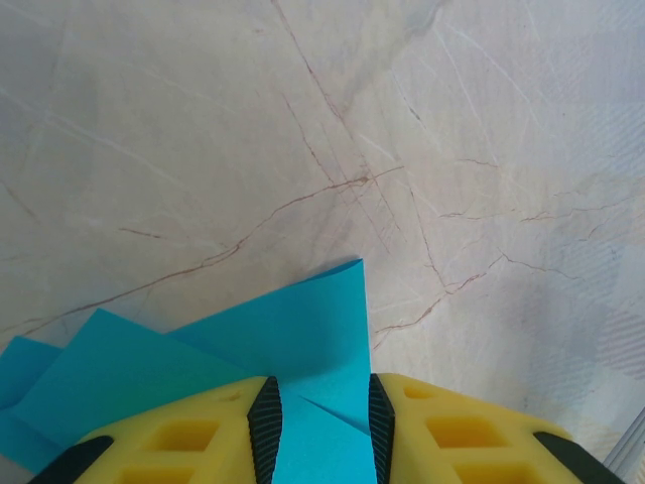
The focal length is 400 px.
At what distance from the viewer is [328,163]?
0.291ft

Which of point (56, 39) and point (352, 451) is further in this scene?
point (352, 451)

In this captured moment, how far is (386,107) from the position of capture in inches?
3.77

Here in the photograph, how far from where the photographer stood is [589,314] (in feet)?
0.781

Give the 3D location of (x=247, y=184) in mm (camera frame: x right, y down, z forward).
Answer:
(-14, -12, 78)

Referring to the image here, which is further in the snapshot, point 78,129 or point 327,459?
point 327,459

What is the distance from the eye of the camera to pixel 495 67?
0.394 feet

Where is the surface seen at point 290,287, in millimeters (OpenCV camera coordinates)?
(-6, 10, 90)

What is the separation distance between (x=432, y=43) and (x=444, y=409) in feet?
0.284

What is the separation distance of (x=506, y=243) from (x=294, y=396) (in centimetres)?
10.1

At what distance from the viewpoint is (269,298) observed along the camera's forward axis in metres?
0.087

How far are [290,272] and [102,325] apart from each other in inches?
1.52

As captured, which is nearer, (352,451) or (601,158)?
(352,451)

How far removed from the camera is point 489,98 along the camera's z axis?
0.122 m

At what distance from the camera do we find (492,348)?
0.164 metres

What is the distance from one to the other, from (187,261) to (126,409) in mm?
30

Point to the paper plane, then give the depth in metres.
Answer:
[302,348], 0.096 metres

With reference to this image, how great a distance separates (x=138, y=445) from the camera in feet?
0.198
